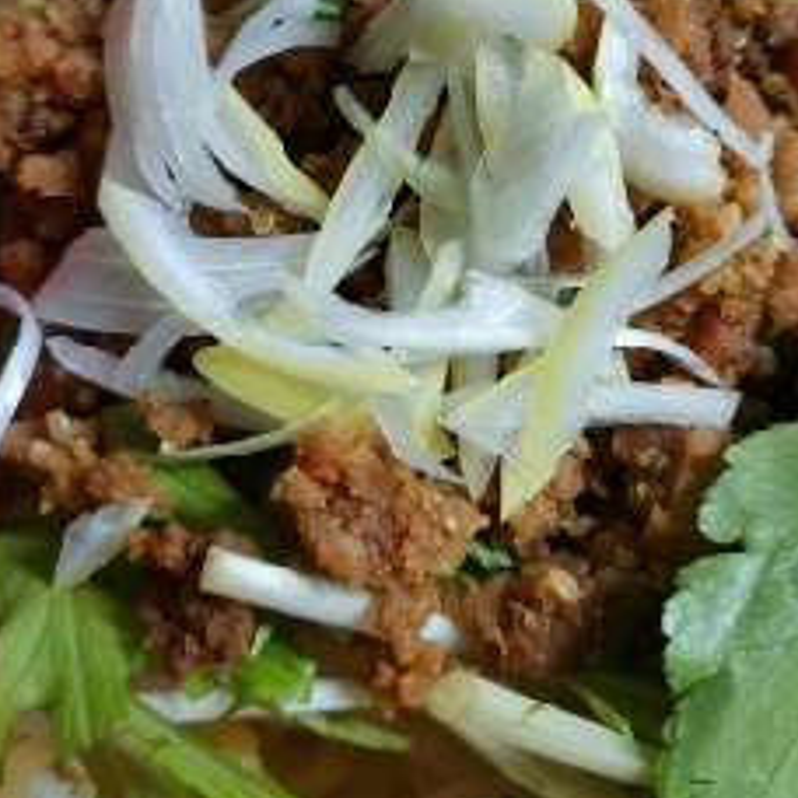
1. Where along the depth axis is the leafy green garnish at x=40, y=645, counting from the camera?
0.314 m, roughly.
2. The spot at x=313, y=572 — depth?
I'd say 0.311 m.
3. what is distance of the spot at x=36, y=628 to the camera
0.315 m or so.
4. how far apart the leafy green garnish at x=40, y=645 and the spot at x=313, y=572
They're about 0.033 m apart.
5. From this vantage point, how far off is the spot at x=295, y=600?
The camera is 0.310 m from the spot at x=295, y=600.
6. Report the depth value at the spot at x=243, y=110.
It's roughly 0.315 m from the lens.
